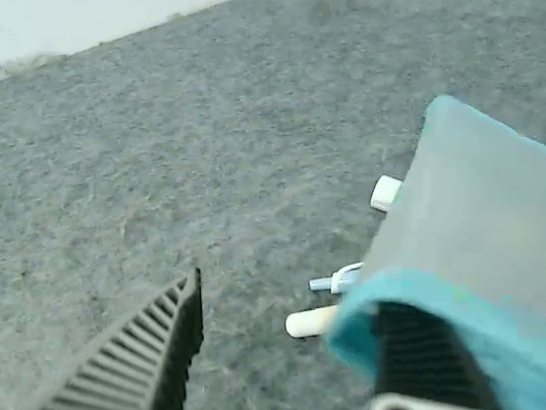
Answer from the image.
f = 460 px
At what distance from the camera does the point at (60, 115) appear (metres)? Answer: Approximately 0.370 metres.
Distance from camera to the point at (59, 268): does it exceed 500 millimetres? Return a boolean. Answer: False
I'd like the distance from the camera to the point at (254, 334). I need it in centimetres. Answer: Approximately 23.0 centimetres.
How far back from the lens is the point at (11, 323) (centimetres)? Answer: Approximately 24.4 centimetres.
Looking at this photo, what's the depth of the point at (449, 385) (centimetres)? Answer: Approximately 8.4 centimetres.
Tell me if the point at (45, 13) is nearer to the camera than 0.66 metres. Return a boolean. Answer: True
